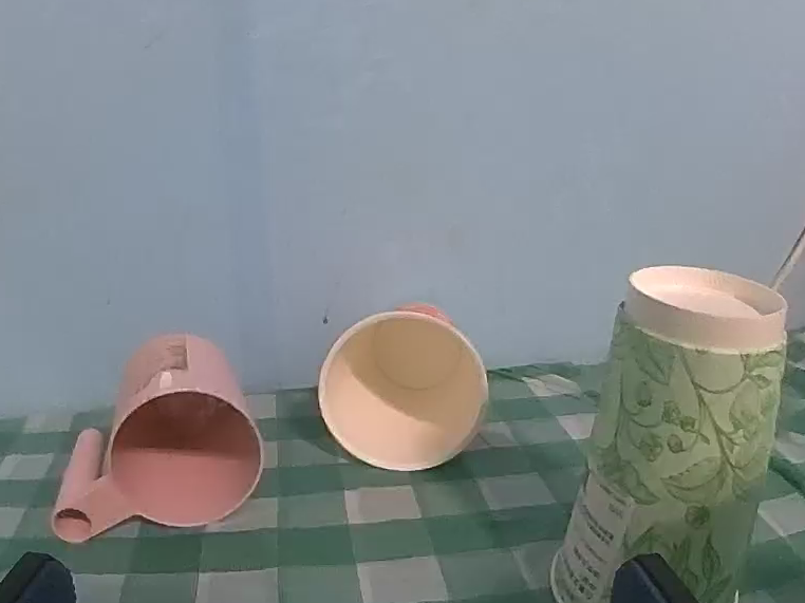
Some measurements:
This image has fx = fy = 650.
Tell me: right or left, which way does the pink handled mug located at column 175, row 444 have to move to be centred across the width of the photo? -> Right.
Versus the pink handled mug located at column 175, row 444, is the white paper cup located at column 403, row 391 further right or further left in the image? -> Right.
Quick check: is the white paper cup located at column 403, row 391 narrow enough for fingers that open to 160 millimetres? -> Yep.
